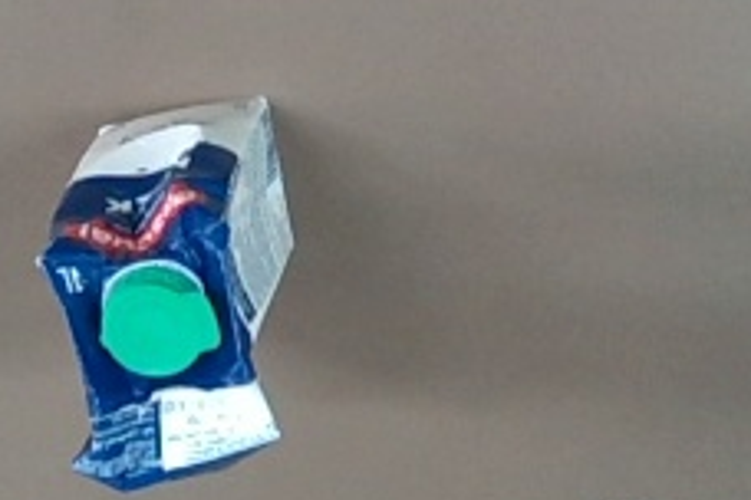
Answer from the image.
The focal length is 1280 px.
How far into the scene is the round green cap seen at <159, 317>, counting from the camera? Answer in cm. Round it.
I'd estimate 37 centimeters.
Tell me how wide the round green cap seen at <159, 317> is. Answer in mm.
It's about 33 millimeters across.
